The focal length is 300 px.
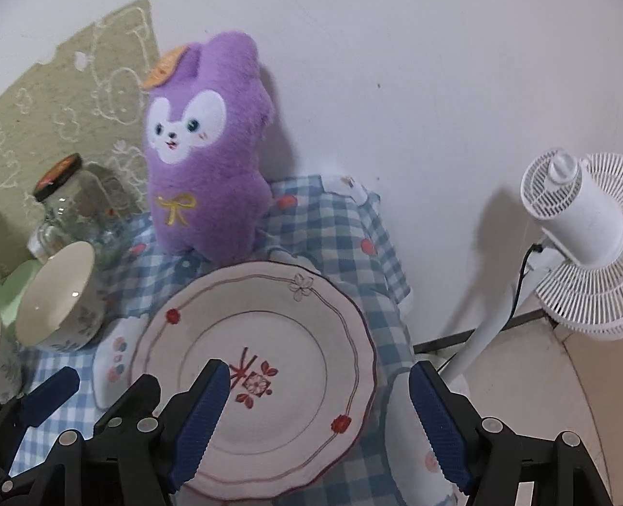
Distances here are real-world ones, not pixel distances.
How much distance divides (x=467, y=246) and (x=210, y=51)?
1.726 ft

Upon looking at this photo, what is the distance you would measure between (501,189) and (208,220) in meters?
0.456

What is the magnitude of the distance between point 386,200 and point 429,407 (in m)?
0.369

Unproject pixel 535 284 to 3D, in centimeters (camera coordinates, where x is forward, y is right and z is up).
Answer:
(34.1, 32.4, -3.6)

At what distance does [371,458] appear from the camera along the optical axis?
0.153 m

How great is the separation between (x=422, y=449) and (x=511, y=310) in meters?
0.340

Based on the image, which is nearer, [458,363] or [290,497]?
[290,497]

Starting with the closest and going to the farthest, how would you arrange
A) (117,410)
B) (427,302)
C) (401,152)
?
(117,410) → (401,152) → (427,302)

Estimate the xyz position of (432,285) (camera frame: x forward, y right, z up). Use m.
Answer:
(0.601, 0.260, -0.067)

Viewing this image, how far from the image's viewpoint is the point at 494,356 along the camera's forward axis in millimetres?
846

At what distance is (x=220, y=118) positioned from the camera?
0.708 feet

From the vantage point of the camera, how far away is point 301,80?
0.286m

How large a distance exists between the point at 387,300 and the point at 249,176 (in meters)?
0.158

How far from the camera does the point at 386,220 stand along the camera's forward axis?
45.0 centimetres

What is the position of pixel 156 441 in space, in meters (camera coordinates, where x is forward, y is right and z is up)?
(0.060, -0.043, -0.049)

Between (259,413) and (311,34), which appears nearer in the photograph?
(259,413)

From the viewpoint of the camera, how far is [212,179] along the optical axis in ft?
0.766

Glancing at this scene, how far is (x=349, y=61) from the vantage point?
27.4 cm

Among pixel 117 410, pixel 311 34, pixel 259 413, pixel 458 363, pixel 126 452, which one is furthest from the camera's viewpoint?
pixel 458 363

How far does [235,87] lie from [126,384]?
0.266 m

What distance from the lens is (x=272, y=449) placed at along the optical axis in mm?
158

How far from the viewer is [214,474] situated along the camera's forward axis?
13.3 centimetres

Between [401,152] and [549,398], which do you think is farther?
[549,398]
